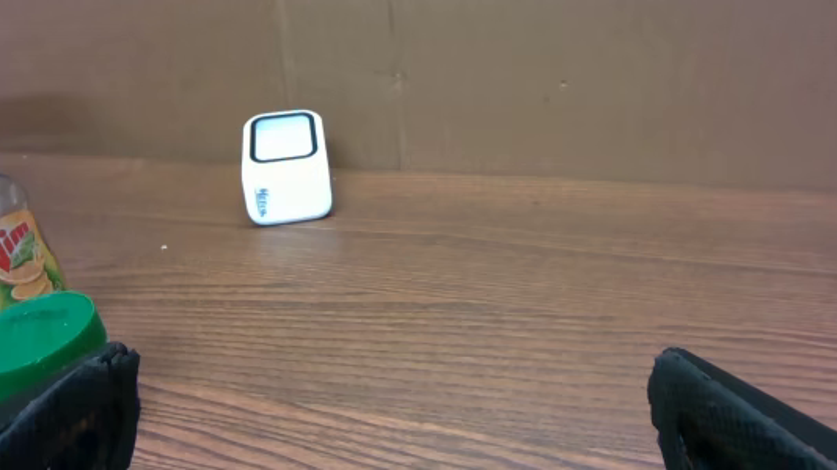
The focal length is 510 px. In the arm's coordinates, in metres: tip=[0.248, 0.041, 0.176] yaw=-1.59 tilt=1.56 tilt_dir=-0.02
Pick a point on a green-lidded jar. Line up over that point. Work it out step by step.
Green-lidded jar: pixel (43, 334)
Where the gripper would land: below the picture
Gap right in the picture ≈ -0.202 m
Gap up in the picture ≈ 0.139 m
Picture right, in the arm's axes = (cos(yaw), sin(yaw)) = (cos(-1.59), sin(-1.59)) = (-0.019, -1.000)
Picture up, in the arm's axes = (-sin(yaw), cos(yaw)) = (1.000, -0.019)
Move = gap right × picture right + gap up × picture up = -0.202 × (-0.019, -1.000) + 0.139 × (1.000, -0.019) = (0.143, 0.199) m
Goal = tip + move = (0.248, 0.041) + (0.143, 0.199) = (0.391, 0.240) m
Distance to move = √(0.143² + 0.199²) = 0.245 m
Lined up already (within 0.02 m)? 0.245 ≥ 0.02, so no
